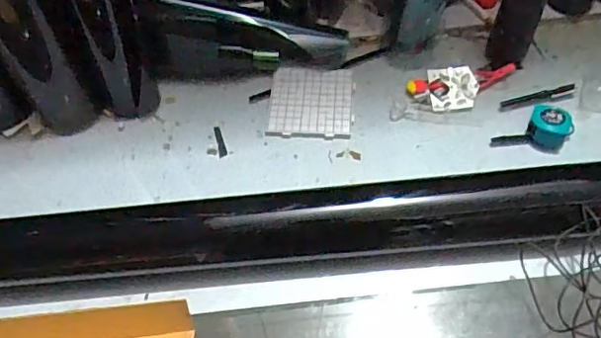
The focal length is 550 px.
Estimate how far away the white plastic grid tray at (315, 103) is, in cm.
98.6
